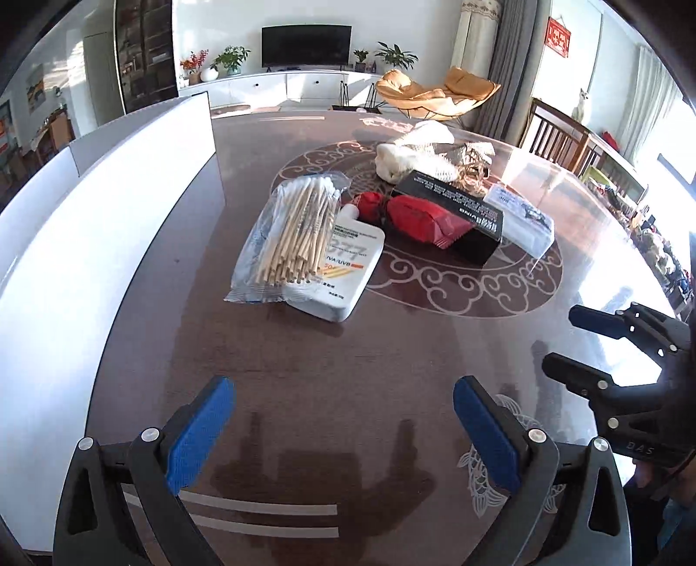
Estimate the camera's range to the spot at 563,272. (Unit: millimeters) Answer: It's 219 millimeters away.
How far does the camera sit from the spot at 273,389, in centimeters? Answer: I'd say 13.8 centimeters.
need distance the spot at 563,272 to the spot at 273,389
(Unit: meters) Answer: Looks like 0.306 meters.
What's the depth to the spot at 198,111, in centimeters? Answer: Estimated at 23.7 centimeters.
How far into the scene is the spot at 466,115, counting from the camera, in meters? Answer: Around 1.947 meters.
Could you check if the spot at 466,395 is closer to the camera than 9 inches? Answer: Yes
